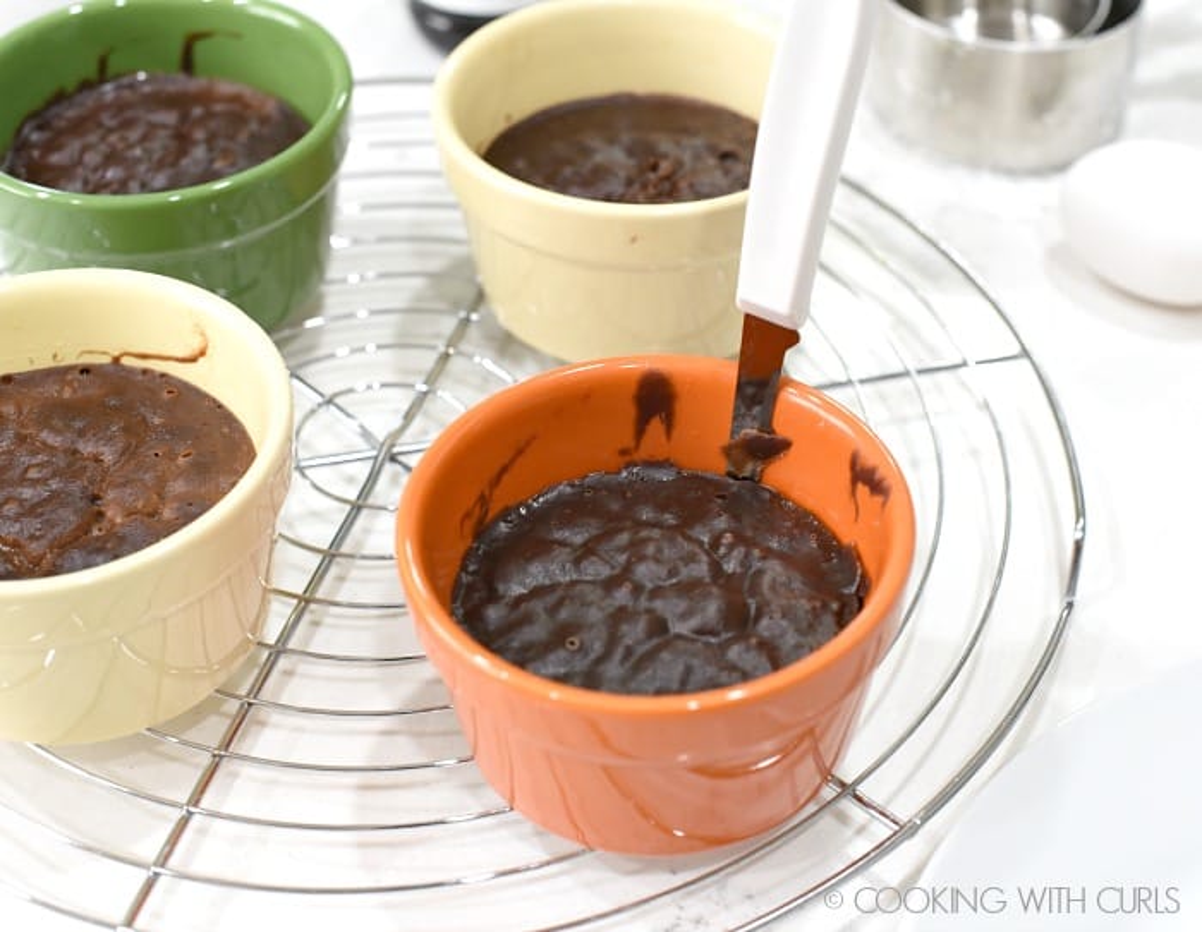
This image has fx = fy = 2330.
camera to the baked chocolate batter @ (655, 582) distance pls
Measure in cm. 45.5 centimeters.
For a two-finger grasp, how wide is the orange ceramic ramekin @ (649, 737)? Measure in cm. 9.3 centimeters.
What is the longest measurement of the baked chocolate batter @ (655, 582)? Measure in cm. 8.0 centimeters.
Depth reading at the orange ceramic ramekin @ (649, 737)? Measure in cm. 41.3 centimeters.
